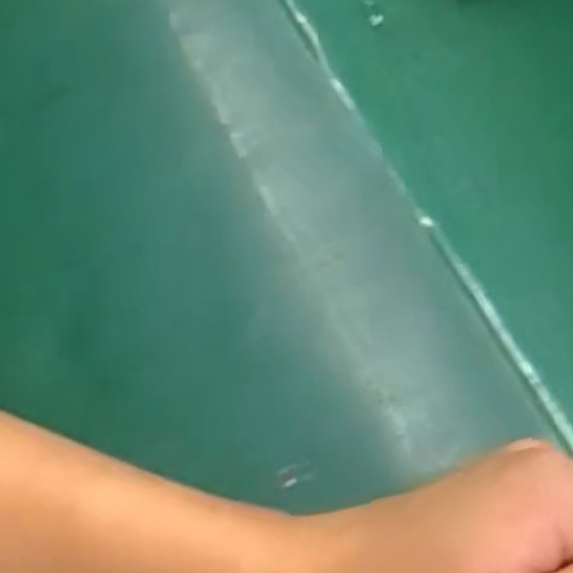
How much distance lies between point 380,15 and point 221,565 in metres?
0.246

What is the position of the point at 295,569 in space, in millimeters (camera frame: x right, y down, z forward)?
(2, 79, 242)

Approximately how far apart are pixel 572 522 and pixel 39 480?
14.7 cm

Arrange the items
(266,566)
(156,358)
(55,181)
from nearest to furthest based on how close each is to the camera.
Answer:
(266,566)
(156,358)
(55,181)

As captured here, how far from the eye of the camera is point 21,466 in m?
0.251

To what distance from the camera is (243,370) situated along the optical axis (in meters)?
0.309

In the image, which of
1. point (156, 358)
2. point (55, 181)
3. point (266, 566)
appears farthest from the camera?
point (55, 181)

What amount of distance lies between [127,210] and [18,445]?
113mm

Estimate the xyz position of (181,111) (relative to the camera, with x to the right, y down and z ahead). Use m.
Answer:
(-0.044, -0.074, 0.352)

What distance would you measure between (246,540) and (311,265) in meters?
0.112

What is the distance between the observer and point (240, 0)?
1.241ft

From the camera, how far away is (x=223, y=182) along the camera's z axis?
0.338 metres

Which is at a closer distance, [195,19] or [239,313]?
[239,313]

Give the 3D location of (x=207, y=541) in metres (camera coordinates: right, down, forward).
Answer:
(-0.023, 0.073, 0.246)

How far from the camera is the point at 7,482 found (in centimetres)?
24.7

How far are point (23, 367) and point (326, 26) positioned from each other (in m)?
0.200

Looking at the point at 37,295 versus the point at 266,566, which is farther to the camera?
the point at 37,295

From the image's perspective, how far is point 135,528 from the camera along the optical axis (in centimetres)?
24.6

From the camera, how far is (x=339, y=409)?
30.6 centimetres

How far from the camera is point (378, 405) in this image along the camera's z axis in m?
0.307

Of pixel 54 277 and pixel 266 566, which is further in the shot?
pixel 54 277

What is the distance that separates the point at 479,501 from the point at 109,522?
0.104 m

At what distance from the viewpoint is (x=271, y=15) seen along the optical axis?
37.4 centimetres
